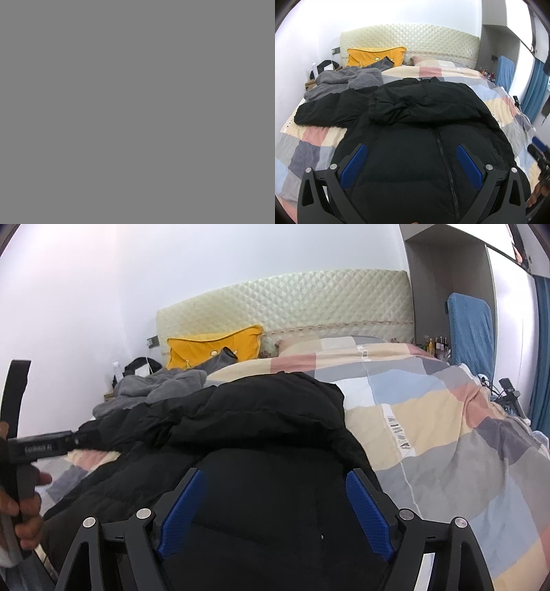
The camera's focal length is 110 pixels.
[INFO] pixel (467,133) depth: 25.8 centimeters
[INFO] range to the quilted headboard near (412,39): 91.4 centimeters
[INFO] true distance the yellow pillow near (375,55) to the grey fleece garment near (347,81): 51.9 centimeters
[INFO] straight-line distance the black puffer jacket near (421,107) to the quilted headboard near (412,39): 97.8 centimeters
